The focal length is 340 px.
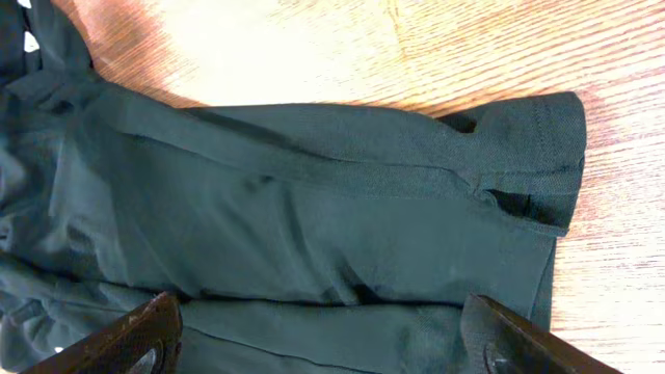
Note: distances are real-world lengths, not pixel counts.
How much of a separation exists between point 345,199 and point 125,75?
23.4 centimetres

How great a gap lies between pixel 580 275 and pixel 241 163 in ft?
0.699

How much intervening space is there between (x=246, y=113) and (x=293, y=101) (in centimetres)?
3.7

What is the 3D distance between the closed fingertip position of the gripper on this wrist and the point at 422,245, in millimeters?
120

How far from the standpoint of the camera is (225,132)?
0.243 meters

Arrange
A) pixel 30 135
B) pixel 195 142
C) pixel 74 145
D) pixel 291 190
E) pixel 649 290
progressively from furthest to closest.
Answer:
pixel 30 135, pixel 74 145, pixel 195 142, pixel 291 190, pixel 649 290

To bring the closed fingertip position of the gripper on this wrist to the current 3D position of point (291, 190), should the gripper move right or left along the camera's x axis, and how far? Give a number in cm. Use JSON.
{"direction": "left", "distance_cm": 2.6}

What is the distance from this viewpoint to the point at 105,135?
0.977 feet

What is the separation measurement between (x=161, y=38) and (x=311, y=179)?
180 millimetres

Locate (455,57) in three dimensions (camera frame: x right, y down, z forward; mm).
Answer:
(70, -71, 186)

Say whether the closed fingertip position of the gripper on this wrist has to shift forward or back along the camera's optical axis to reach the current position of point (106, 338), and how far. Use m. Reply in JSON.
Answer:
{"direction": "back", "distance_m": 0.030}

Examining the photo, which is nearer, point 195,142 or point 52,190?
point 195,142

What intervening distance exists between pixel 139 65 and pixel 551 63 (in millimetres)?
303

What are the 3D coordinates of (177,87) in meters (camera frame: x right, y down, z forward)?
(-0.124, -0.080, 0.273)

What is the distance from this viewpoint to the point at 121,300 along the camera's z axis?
1.001 feet

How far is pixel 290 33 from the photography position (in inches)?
8.91

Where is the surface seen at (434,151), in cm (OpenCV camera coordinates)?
(5.8, -1.9, 18.6)

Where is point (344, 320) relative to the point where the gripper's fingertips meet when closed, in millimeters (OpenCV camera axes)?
(10, 54, 128)

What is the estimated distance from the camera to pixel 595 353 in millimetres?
172

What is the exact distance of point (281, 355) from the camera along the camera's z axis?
0.818ft

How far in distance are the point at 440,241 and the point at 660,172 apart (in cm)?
10.5

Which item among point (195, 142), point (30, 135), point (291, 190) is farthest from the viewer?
point (30, 135)

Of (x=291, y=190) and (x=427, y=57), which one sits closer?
(x=427, y=57)

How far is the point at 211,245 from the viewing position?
268 mm

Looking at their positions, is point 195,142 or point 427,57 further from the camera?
point 195,142

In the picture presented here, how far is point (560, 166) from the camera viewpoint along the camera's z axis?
6.40 inches

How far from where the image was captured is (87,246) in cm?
32.2
